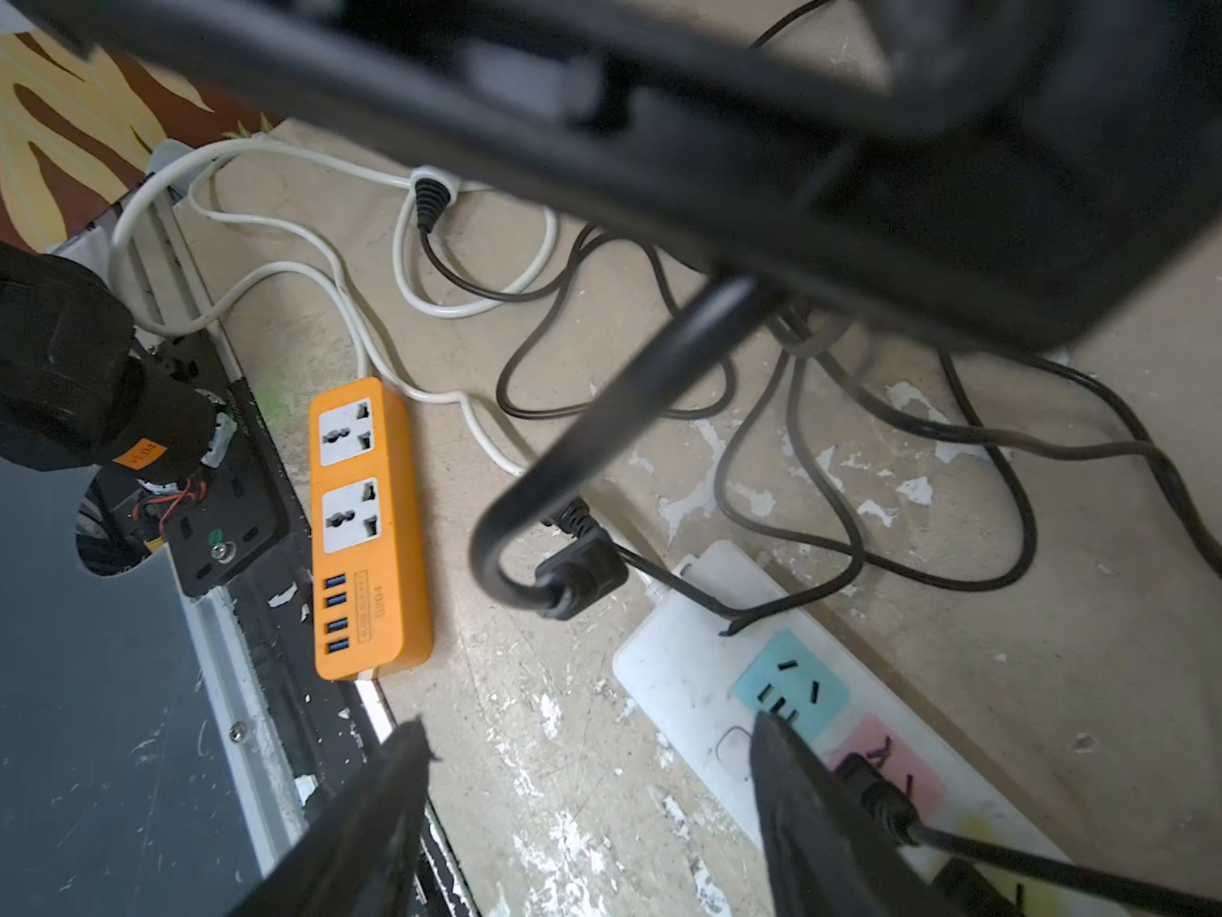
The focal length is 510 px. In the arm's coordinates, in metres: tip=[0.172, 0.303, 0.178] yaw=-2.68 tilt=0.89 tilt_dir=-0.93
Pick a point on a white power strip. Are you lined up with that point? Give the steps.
White power strip: pixel (689, 667)
Going straight down, the gripper lands at: (656, 719)
Gap right in the image ≈ 0.015 m
Gap up in the image ≈ 0.019 m
Image right, in the arm's axes = (cos(yaw), sin(yaw)) = (cos(-2.68), sin(-2.68)) = (-0.895, -0.445)
Image up, in the arm's axes = (-sin(yaw), cos(yaw)) = (0.445, -0.895)
Move = gap right × image right + gap up × image up = 0.015 × (-0.895, -0.445) + 0.019 × (0.445, -0.895) = (-0.005, -0.024) m
New position = tip + move = (0.172, 0.303) + (-0.005, -0.024) = (0.167, 0.279) m
Length of the move = √((-0.005)² + (-0.024)²) = 0.025 m
Lined up (within 0.02 m)? 0.025 ≥ 0.02, so no
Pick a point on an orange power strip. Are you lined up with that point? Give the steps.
Orange power strip: pixel (364, 532)
Going straight down, the gripper lands at: (656, 719)
Gap right in the image ≈ -0.154 m
Gap up in the image ≈ 0.082 m
Image right, in the arm's axes = (cos(yaw), sin(yaw)) = (cos(-2.68), sin(-2.68)) = (-0.895, -0.445)
Image up, in the arm's axes = (-sin(yaw), cos(yaw)) = (0.445, -0.895)
Move = gap right × image right + gap up × image up = -0.154 × (-0.895, -0.445) + 0.082 × (0.445, -0.895) = (0.174, -0.005) m
New position = tip + move = (0.172, 0.303) + (0.174, -0.005) = (0.346, 0.298) m
Length of the move = √(0.174² + (-0.005)²) = 0.174 m
Lined up (within 0.02 m)? 0.174 ≥ 0.02, so no
